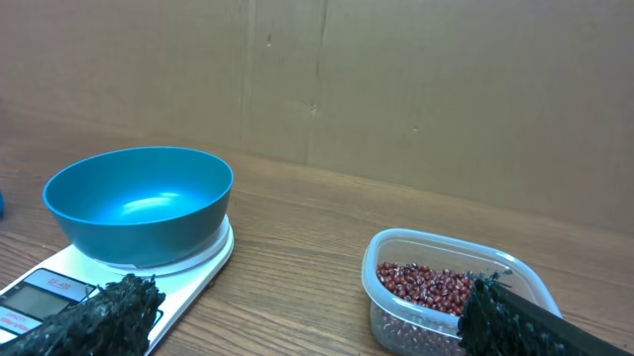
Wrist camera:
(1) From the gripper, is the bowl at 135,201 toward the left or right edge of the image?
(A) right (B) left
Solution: (B) left
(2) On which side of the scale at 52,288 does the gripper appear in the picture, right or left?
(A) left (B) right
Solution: (B) right
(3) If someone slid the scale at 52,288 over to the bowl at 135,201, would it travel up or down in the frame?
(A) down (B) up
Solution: (B) up
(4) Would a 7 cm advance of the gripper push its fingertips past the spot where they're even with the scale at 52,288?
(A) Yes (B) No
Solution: (B) No
